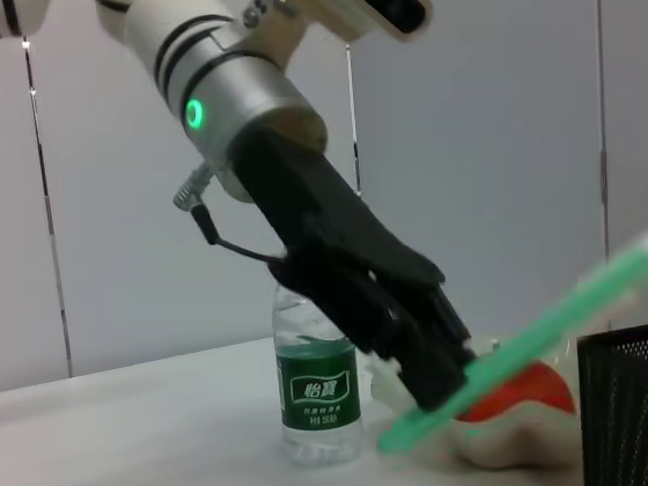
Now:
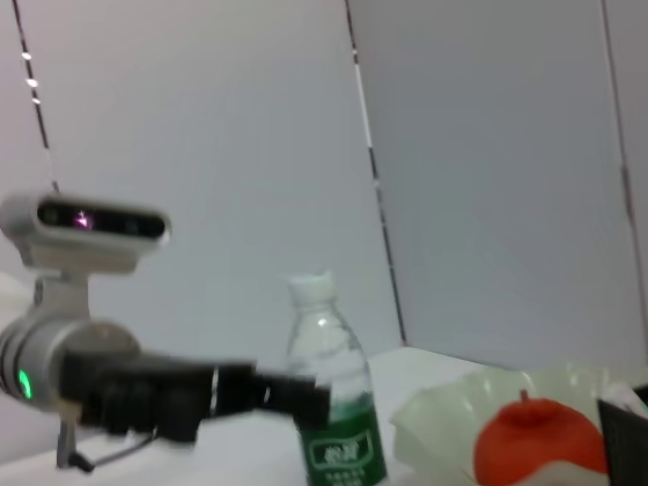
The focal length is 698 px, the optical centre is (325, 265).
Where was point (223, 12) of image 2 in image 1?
out of view
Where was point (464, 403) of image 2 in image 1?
hidden
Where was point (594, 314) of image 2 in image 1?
[560, 285]
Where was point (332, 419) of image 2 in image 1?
[314, 357]
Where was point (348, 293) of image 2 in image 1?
hidden
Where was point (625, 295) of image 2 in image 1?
[592, 268]
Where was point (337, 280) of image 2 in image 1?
hidden
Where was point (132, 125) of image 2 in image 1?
[118, 68]
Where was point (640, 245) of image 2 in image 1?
[611, 220]
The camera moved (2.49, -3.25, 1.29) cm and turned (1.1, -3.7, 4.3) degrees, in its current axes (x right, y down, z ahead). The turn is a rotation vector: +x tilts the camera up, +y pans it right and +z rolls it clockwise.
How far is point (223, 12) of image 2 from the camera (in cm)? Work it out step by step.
Same point in image 1: out of view, so can't triangulate
Depth ≈ 88.6 cm
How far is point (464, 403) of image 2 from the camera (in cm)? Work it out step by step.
Same point in image 1: hidden, so can't triangulate
Depth ≈ 59.3 cm
